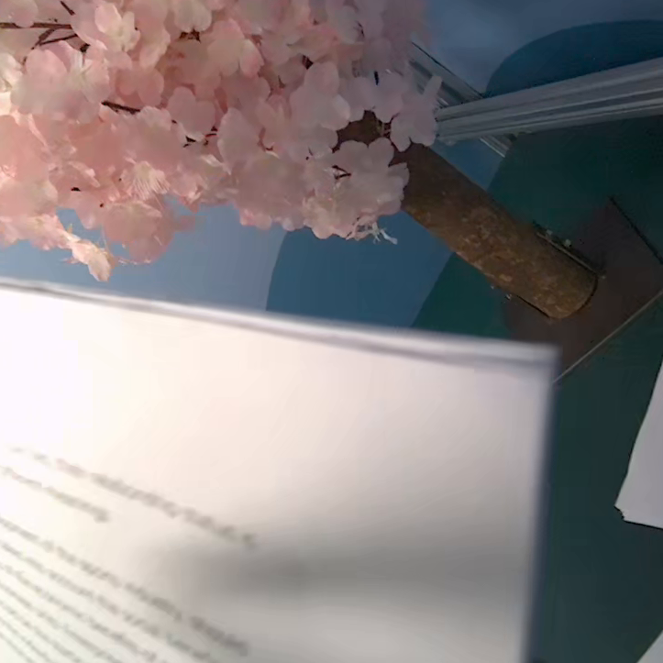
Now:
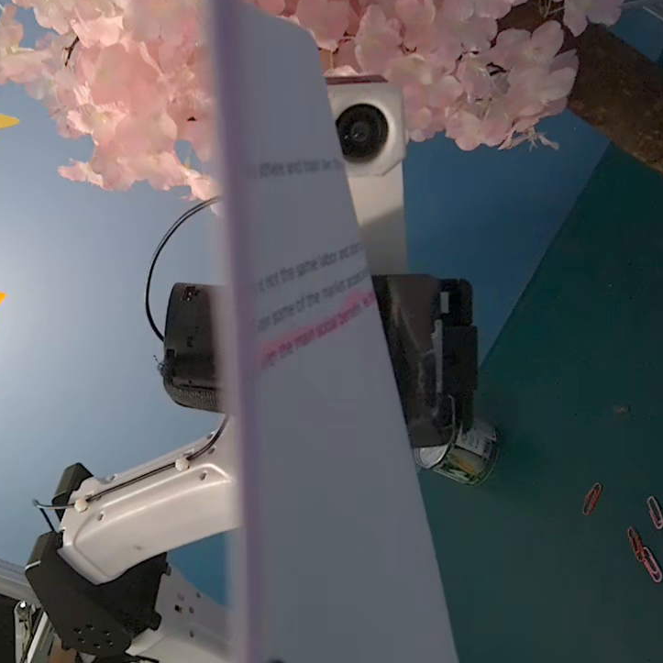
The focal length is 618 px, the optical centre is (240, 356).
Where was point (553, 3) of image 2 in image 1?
[383, 123]
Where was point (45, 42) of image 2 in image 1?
out of view
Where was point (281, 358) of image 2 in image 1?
moved
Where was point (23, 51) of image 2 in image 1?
out of view
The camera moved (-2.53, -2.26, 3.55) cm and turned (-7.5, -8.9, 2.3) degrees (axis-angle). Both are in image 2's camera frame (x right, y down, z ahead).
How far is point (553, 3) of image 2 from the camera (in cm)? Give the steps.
Match in image 1: (383, 123)
Lens distortion: small, but non-square pixels can throw off triangulation
Estimated depth ≈ 38.5 cm
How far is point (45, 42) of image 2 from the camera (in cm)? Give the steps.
Match in image 1: out of view, so can't triangulate
Estimated depth ≈ 39.1 cm
